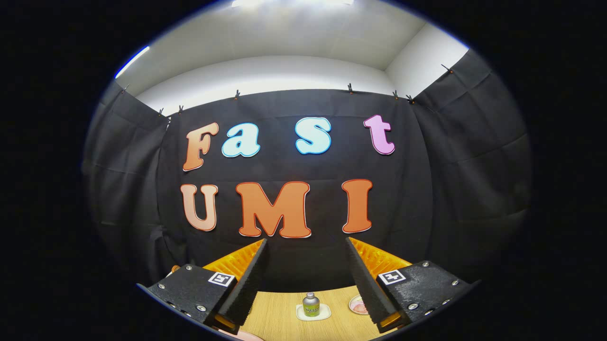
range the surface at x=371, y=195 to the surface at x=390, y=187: 137 millimeters.
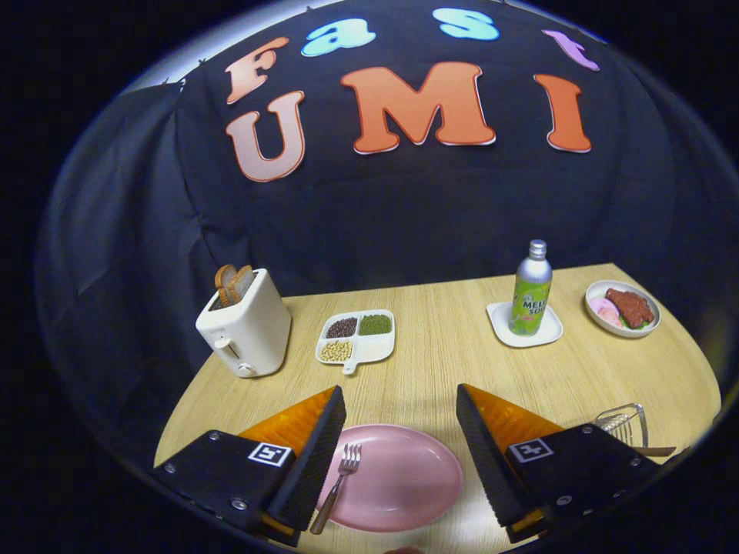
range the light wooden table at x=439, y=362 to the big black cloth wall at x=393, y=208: 468 millimeters.
